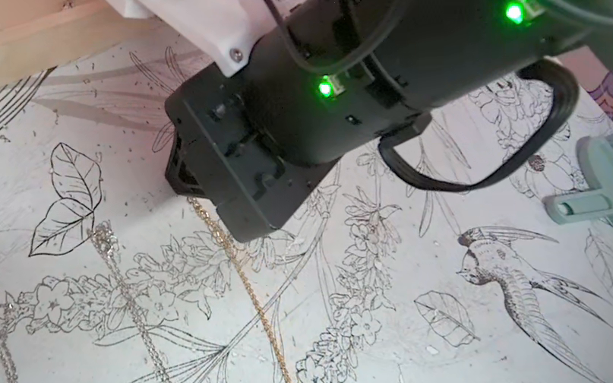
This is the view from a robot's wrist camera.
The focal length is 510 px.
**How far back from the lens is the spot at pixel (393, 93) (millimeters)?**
Approximately 180 millimeters.

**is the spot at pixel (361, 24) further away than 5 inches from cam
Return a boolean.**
true

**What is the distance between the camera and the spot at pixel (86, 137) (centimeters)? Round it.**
I'd estimate 27 centimeters.

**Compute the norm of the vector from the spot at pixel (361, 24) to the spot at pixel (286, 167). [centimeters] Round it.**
Straight line: 7 centimeters.

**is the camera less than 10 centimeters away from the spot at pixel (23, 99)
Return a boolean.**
false

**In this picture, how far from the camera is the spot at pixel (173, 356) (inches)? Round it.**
Around 10 inches.

